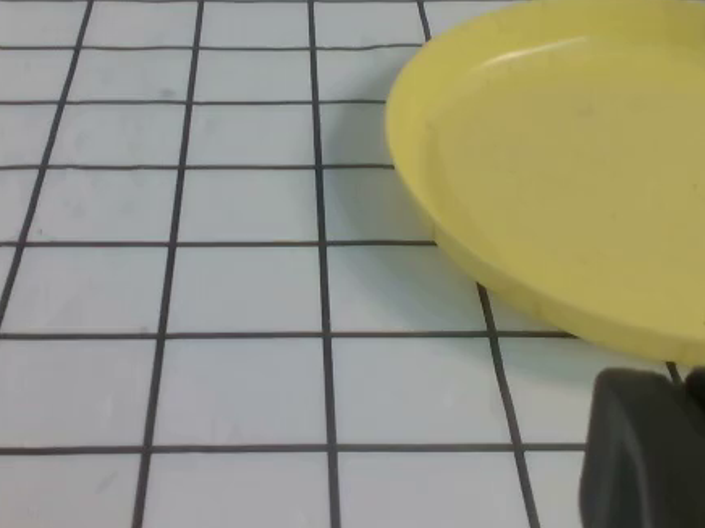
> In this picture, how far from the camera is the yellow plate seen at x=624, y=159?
34.9 centimetres.
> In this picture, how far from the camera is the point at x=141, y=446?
25.6 centimetres.
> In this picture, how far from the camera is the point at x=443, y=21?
42.1 centimetres.
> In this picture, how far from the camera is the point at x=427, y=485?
25.1 centimetres.
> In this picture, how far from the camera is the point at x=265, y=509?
24.4 centimetres.
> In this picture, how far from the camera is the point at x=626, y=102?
37.4 centimetres.
